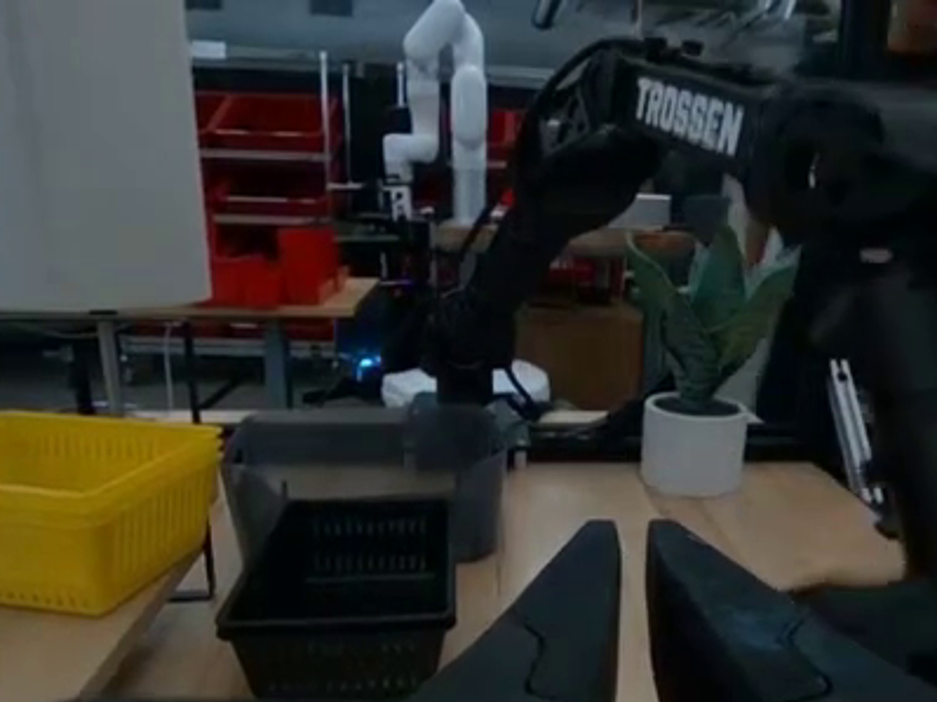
### How far should the end effector advance along its axis to be level with the yellow basket @ (22, 508)? (Unit: cm) A rough figure will do. Format: JSON
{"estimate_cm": 24}

### How far should the end effector advance along its axis to be level with the black basket @ (358, 630)? (Unit: cm) A rough figure will do. Format: JSON
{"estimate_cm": 22}

### How much up or down, in gripper terms, separates the jaws' aim from the black basket @ (358, 630)? (Unit: cm) A rough figure will do. Format: JSON Positive means down.
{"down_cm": 16}

